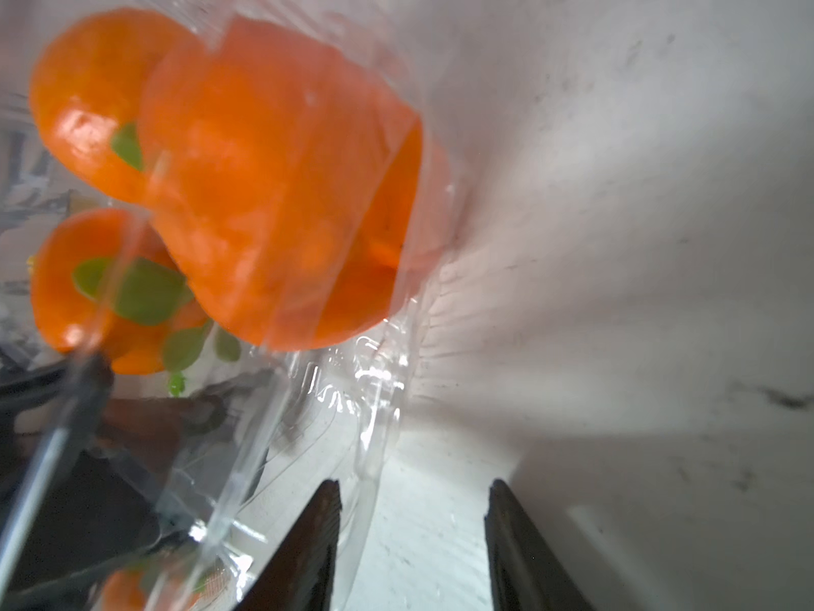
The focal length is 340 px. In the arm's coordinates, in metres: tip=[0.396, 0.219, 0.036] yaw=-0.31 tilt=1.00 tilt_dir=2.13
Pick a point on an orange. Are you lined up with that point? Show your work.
Orange: at (91, 71)
Going straight down, the gripper lands at: (467, 477)
Gap right in the picture ≈ -0.040 m
Gap up in the picture ≈ 0.104 m
Picture right, in the arm's axes = (cos(yaw), sin(yaw)) = (cos(-0.31), sin(-0.31)) = (0.952, -0.305)
Picture up, in the arm's axes = (-sin(yaw), cos(yaw)) = (0.305, 0.952)
Move = gap right × picture right + gap up × picture up = -0.040 × (0.952, -0.305) + 0.104 × (0.305, 0.952) = (-0.006, 0.111) m
Target = tip + move = (0.396, 0.219) + (-0.006, 0.111) = (0.390, 0.330) m
Distance to move = √((-0.006)² + 0.111²) = 0.111 m
Lined up (within 0.02 m)? 0.111 ≥ 0.02, so no
